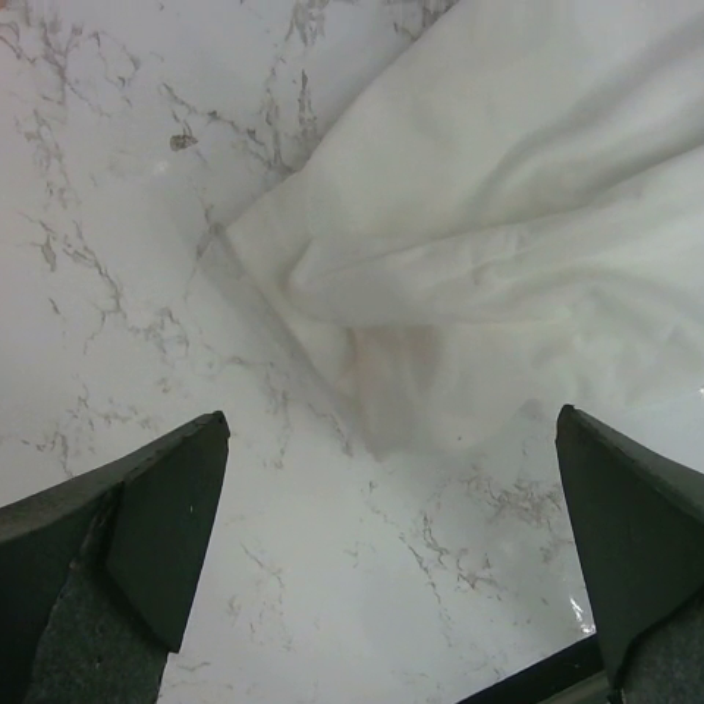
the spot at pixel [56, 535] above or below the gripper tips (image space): below
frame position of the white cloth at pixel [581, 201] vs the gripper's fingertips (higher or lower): higher
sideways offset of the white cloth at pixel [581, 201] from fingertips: 74 mm to the right
